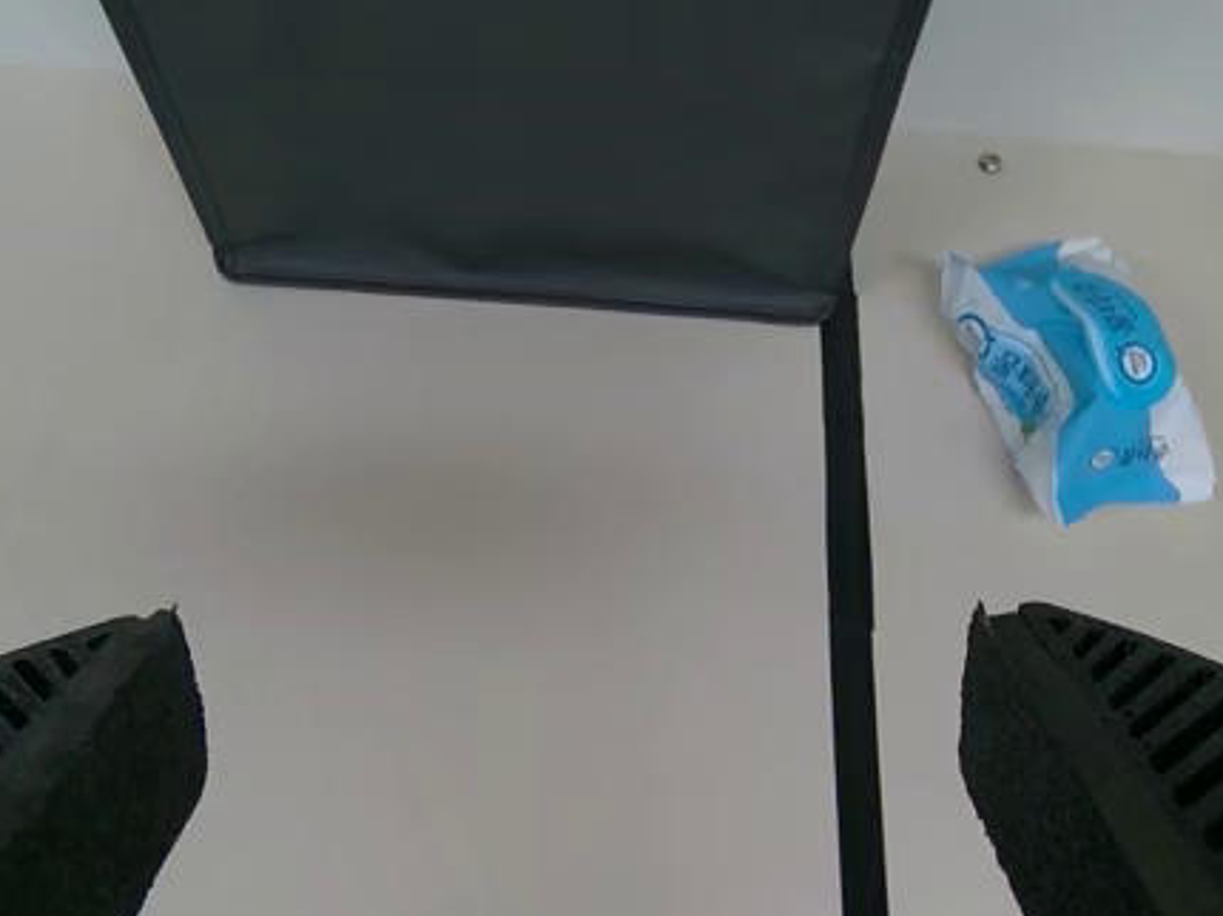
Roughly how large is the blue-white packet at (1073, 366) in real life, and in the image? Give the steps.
Physical size ~ 12.9 cm
Opposite edges: (1024, 251), (1131, 502)
Apparent size = sqrt((1131 - 1024)**2 + (502 - 251)**2) = 273 px
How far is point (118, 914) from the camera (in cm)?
9.5
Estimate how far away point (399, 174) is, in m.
0.467
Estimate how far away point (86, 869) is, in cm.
8.9
